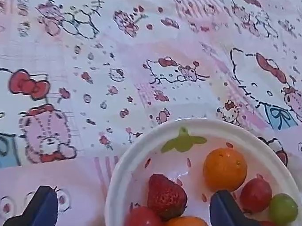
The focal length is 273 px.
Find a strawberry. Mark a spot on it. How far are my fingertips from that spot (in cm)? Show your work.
Where the fingertips would meet: pixel (132, 193), depth ≈ 13.1 cm
Strawberry: pixel (165, 196), depth ≈ 21.2 cm
Forward = object depth - fingertip depth = 21.2 - 13.1 = 8.1 cm
Right of the fingertips ≈ 2.7 cm
Down from the fingertips ≈ 2.4 cm
Distance = √(forward² + right² + down²) = √(8.1² + 2.7² + 2.4²) = 8.9 cm
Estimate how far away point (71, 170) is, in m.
0.21
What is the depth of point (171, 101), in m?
0.28
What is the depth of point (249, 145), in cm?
27.0
